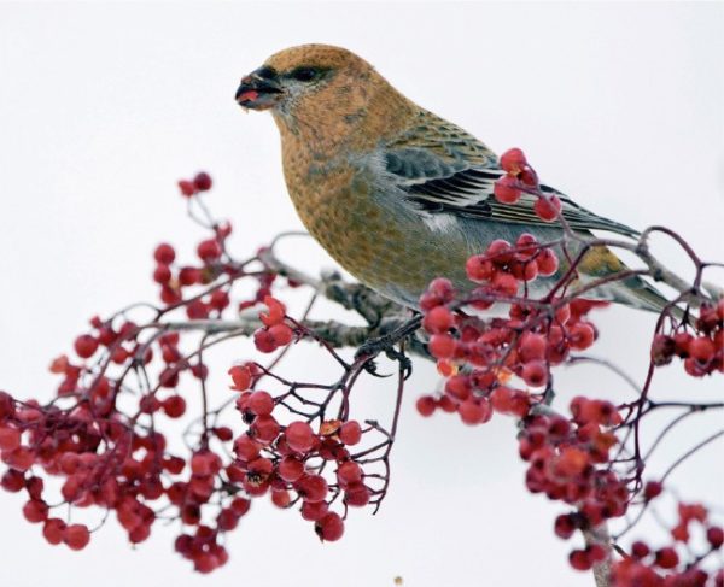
The scene depth at the perching bird seen at (402, 182) is 76.9 centimeters.
Behind pixel (692, 351), at a greater camera distance, sits pixel (375, 175), by 23.3 centimeters.
In camera coordinates, pixel (444, 141) has a depth of 80.2 centimeters.
The distance from the camera to pixel (553, 488) comes out to 52.3 centimeters.
